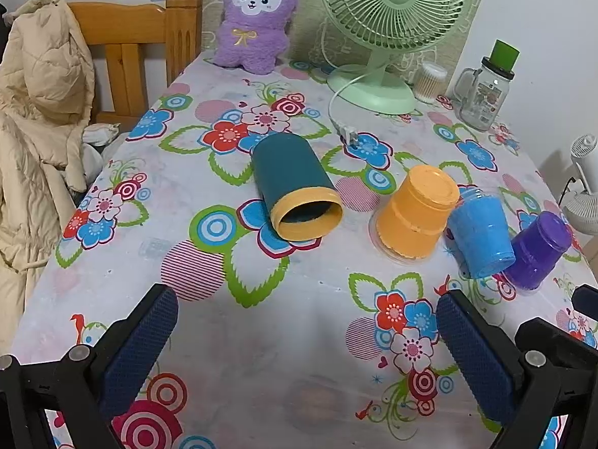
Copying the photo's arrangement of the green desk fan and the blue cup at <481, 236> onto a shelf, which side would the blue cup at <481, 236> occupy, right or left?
Right.
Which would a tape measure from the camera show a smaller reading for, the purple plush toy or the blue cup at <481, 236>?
The blue cup.
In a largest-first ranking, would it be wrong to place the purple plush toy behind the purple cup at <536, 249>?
Yes.
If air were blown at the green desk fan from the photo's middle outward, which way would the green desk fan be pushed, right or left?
Right.
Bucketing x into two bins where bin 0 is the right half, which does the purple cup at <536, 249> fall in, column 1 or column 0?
Column 0.
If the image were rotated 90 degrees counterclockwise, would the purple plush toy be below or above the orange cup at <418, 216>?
Below.
